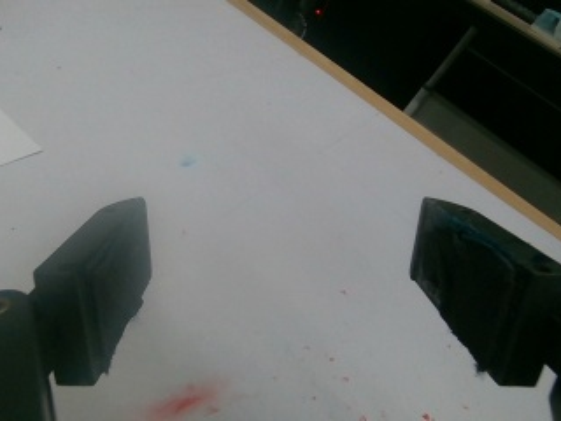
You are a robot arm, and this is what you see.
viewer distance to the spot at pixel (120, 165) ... 9 in
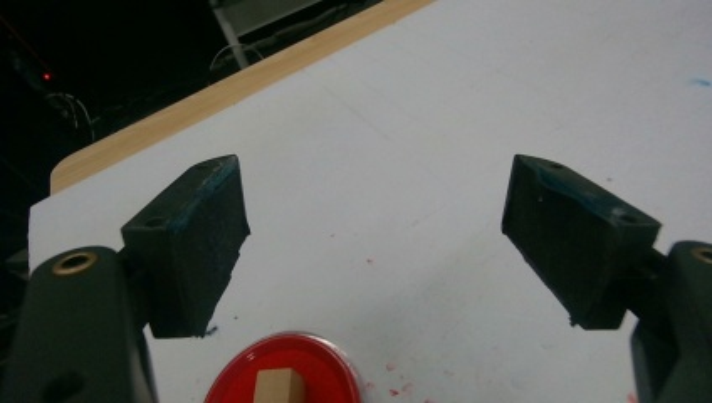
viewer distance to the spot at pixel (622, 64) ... 11 in
